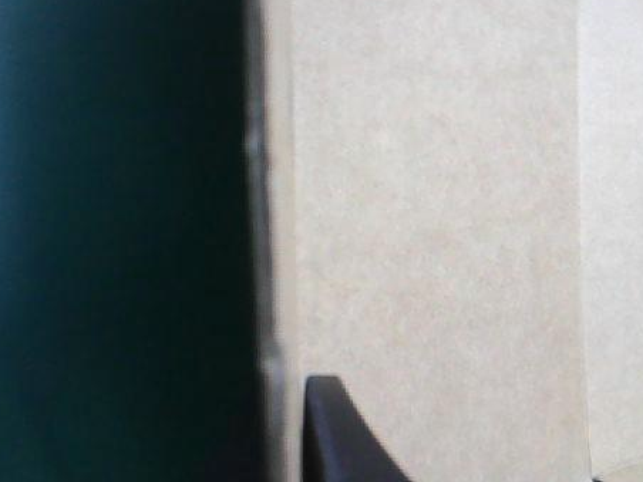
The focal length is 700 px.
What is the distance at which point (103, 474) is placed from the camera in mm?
211

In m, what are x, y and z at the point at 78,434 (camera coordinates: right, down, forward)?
(-0.072, 0.058, 0.207)

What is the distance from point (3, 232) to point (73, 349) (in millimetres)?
39

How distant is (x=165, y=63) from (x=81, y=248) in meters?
0.061

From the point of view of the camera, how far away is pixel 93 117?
8.04 inches

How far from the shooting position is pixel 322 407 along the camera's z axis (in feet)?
0.336

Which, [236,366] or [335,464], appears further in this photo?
[236,366]

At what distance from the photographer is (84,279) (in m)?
0.204

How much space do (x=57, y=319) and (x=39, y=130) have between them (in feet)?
0.180

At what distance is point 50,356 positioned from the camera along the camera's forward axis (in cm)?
20.3

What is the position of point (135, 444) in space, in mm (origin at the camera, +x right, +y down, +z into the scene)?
(-57, 62, 213)

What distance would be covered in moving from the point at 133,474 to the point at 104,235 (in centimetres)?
7.4

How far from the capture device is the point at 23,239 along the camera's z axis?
0.199 m

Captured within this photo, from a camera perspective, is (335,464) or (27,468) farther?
(27,468)

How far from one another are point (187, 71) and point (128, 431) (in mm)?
112

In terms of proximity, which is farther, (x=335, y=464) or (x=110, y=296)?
(x=110, y=296)

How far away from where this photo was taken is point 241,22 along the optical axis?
22.3 cm

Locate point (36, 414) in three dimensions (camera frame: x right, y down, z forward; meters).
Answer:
(-0.083, 0.051, 0.204)

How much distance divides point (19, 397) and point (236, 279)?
0.237 ft

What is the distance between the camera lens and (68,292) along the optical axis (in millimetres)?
203

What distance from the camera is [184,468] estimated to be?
0.721 ft
